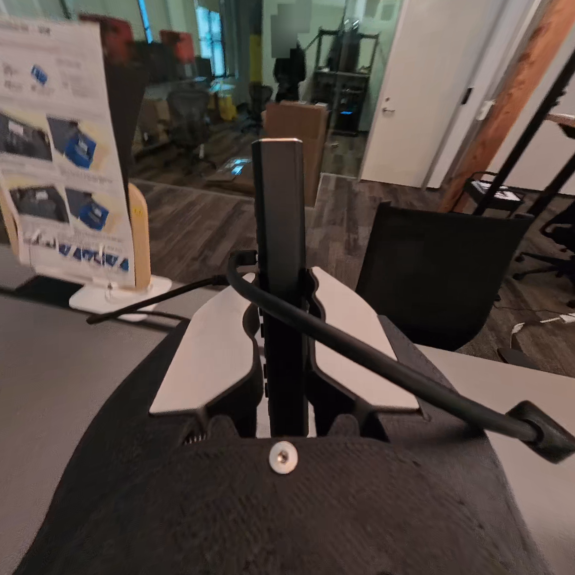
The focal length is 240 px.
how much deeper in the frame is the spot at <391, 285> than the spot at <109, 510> It's 73.7 cm deeper.
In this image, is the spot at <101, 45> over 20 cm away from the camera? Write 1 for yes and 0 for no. 1
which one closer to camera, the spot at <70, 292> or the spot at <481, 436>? The spot at <481, 436> is in front.
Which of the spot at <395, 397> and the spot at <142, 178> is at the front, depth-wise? The spot at <395, 397>.
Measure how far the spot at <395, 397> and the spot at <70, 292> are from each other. 89.9 cm
